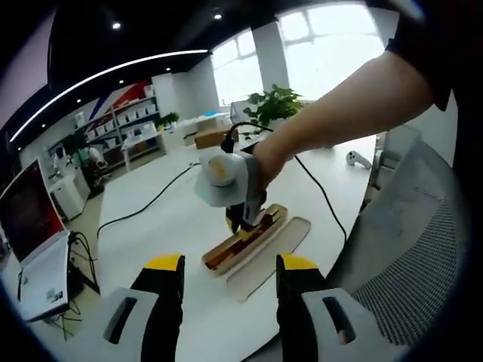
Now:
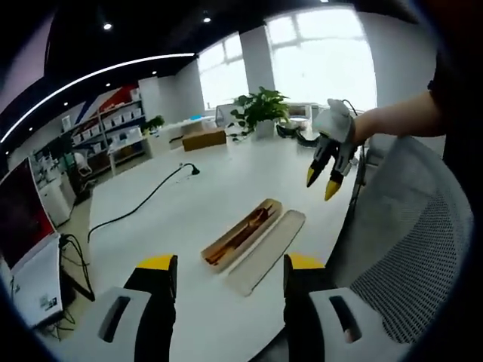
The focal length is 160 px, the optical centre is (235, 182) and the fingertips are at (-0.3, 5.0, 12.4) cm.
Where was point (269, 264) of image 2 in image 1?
[269, 272]
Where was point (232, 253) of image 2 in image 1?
[232, 259]
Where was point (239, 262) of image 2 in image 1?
[239, 267]
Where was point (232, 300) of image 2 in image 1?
[230, 304]
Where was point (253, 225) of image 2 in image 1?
[256, 232]
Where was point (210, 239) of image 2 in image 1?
[212, 244]
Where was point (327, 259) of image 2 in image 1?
[332, 266]
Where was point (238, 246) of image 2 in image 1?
[240, 252]
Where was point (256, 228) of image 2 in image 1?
[259, 234]
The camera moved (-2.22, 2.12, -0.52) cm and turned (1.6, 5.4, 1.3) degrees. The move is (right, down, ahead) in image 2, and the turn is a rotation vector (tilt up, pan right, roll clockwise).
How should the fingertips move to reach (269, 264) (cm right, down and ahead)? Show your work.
Same point in image 1: (269, 272)
Lens distortion: too large to triangulate
Depth by eye ≈ 27.8 cm
Right of the camera ≈ 6.6 cm
Down from the camera ≈ 16.1 cm
Offset = (right, down, depth) - fingertips = (6.6, 16.1, 27.8) - (-0.3, 5.0, 12.4) = (6.9, 11.1, 15.4) cm
Between the fingers? no
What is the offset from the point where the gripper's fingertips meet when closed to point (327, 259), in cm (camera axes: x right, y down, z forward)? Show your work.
Same point in image 1: (332, 266)
Lens distortion: too large to triangulate
Depth by eye ≈ 25.6 cm
Right of the camera ≈ 18.8 cm
Down from the camera ≈ 15.6 cm
Offset = (right, down, depth) - fingertips = (18.8, 15.6, 25.6) - (-0.3, 5.0, 12.4) = (19.1, 10.6, 13.2) cm
Between the fingers? no
